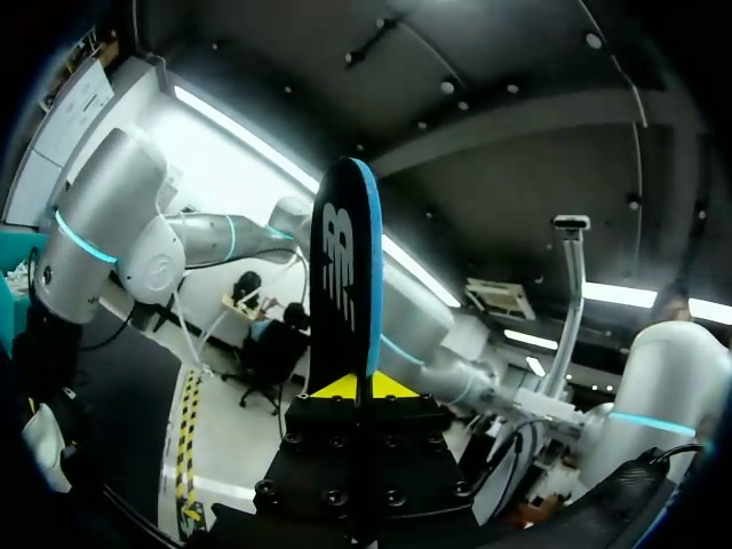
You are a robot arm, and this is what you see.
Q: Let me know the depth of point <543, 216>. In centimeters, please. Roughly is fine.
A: Roughly 227cm.
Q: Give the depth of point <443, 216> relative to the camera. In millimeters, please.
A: Approximately 3472mm.
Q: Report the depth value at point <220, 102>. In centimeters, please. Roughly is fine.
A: It's roughly 201cm from the lens.
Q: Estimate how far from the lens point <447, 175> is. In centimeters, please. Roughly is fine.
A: I'd say 270cm.
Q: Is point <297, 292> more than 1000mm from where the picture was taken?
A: Yes.
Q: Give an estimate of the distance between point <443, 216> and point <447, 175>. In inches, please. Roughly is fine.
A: About 34in apart.
